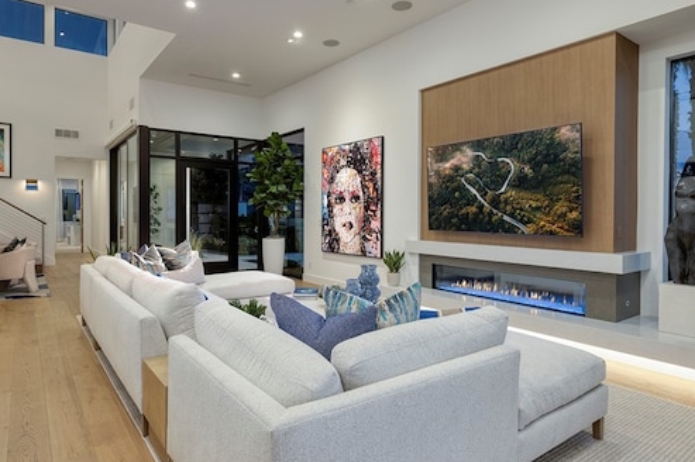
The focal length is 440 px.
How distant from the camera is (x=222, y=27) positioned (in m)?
5.65

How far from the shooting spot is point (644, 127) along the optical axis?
4233 mm

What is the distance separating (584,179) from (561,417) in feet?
8.89

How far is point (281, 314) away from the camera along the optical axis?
187 centimetres

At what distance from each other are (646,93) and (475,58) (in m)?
1.69

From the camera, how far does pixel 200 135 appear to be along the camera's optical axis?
8129mm

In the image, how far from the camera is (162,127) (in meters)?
7.73

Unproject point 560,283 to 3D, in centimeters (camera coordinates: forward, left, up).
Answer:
(455, -212, -53)

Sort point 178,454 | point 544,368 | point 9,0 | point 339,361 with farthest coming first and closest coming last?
1. point 9,0
2. point 544,368
3. point 178,454
4. point 339,361

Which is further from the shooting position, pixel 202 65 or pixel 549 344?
pixel 202 65

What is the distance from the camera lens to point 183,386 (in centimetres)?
179

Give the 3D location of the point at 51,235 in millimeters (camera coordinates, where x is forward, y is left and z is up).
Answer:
(9868, 6851, -110)

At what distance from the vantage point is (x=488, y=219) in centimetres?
490

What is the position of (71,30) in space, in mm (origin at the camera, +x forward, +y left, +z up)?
(10263, 6687, 4858)

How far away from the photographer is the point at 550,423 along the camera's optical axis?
2.13 meters

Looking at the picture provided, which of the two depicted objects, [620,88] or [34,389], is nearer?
[34,389]

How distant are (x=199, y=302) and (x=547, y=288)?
3.64 metres

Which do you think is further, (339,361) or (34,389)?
(34,389)

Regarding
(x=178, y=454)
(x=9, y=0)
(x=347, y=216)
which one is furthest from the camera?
(x=9, y=0)

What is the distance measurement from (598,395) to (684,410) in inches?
37.0

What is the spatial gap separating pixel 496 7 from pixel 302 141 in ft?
13.5

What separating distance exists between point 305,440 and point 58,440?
187 cm

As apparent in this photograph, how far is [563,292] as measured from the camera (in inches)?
179
